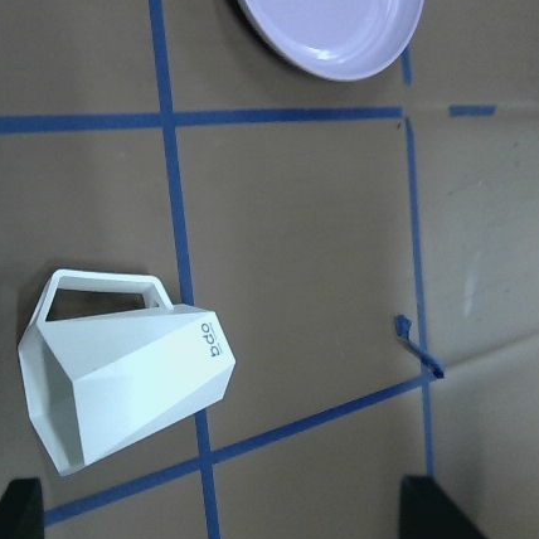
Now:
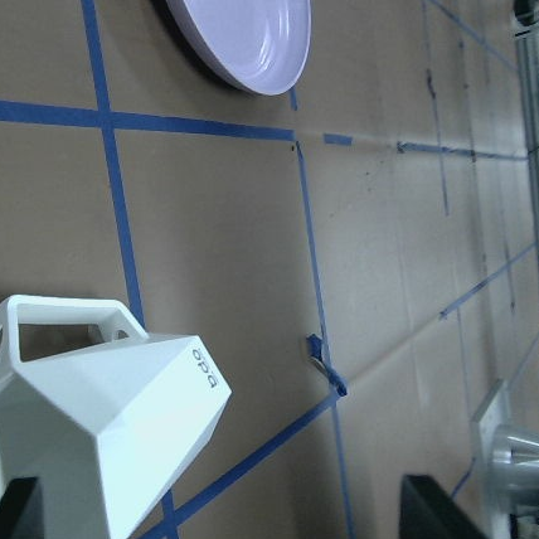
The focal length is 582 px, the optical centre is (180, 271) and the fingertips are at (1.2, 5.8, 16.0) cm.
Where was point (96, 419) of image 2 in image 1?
[77, 370]
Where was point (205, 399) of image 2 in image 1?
[202, 366]
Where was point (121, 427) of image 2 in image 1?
[101, 378]
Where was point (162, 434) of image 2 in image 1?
[144, 388]
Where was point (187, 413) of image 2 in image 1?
[176, 375]
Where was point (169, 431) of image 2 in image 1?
[153, 386]
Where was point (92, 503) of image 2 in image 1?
[74, 429]
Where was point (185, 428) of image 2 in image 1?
[173, 386]
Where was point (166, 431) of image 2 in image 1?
[150, 386]
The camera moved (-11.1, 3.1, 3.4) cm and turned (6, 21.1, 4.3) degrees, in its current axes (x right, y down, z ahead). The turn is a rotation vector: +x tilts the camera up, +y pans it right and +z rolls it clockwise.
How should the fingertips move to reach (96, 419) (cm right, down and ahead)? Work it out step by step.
Match in image 1: (77, 370)
Lens distortion: small
With the camera's turn undone = (77, 370) rotated by (-6, -21.1, -4.3) degrees = (-166, 473)
Disparity in x = -166 - 96 = -262 px
Pixels from centre = -166 - 180 = -346 px
Depth = (focal length * move right - pixels from centre * move ahead) / disparity = (582 * (-11.1) - (-346) * 3.4) / (-262) = (-6460.2 - (-1176.4)) / (-262) = -5283.8 / (-262) = 20.2 cm
Right of the camera = (x - centre x) * depth / focal length = (96 - 180) * 20.2 / 582 = -2.9 cm
Down from the camera = (y - centre y) * depth / focal length = (419 - 271) * 20.2 / 582 = 5.1 cm
From the fingertips = (right, down, depth) - fingertips = (-2.9, 5.1, 20.2) - (1.2, 5.8, 16.0) = (-4.1, -0.7, 4.2) cm
Is that point where the fingertips would close? no
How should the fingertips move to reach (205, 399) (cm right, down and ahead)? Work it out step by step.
Match in image 1: (202, 366)
Lens distortion: small
With the camera's turn undone = (202, 366) rotated by (-6, -21.1, -4.3) degrees = (-11, 444)
Disparity in x = -11 - 205 = -216 px
Pixels from centre = -11 - 180 = -191 px
Depth = (focal length * move right - pixels from centre * move ahead) / disparity = (582 * (-11.1) - (-191) * 3.4) / (-216) = (-6460.2 - (-649.4)) / (-216) = -5810.8 / (-216) = 26.9 cm
Right of the camera = (x - centre x) * depth / focal length = (205 - 180) * 26.9 / 582 = 1.2 cm
Down from the camera = (y - centre y) * depth / focal length = (399 - 271) * 26.9 / 582 = 5.9 cm
From the fingertips = (right, down, depth) - fingertips = (1.2, 5.9, 26.9) - (1.2, 5.8, 16.0) = (0.0, 0.1, 10.9) cm
Is that point where the fingertips would close? no
